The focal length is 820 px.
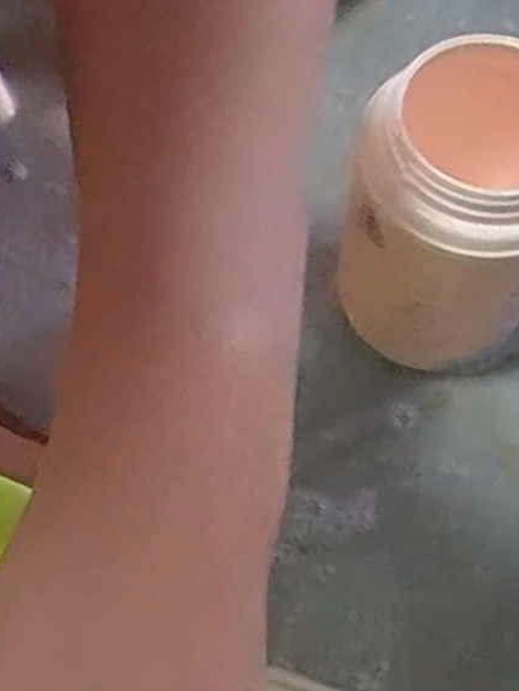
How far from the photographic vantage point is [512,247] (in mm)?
390

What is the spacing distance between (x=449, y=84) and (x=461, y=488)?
24.3cm

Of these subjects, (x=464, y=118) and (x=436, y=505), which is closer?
(x=464, y=118)

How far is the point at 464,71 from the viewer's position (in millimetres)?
429

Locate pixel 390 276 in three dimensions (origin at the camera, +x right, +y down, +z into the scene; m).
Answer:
(0.076, -0.040, 0.473)

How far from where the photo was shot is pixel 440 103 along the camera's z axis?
0.454 meters

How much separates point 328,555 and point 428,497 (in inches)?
2.85

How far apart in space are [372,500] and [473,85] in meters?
0.250

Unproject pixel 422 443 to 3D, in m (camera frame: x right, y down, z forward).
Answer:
(0.104, 0.063, 0.523)

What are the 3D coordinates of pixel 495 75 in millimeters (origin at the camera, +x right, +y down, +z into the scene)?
(122, -139, 425)

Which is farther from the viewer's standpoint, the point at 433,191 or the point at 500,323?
the point at 500,323

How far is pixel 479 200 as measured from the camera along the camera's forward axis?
38.2cm

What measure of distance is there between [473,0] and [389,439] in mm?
364

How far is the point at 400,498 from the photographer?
511mm

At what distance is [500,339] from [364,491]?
12.5cm

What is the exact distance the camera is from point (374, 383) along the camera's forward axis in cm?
53.0

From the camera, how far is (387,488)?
51.4 centimetres

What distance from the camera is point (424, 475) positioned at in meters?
0.516

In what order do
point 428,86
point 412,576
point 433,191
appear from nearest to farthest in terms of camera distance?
point 433,191
point 428,86
point 412,576

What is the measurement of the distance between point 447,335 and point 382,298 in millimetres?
45

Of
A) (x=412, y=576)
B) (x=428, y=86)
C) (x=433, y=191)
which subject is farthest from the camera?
(x=412, y=576)

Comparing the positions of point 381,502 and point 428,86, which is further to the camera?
point 381,502

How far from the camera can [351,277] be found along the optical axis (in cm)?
49.6
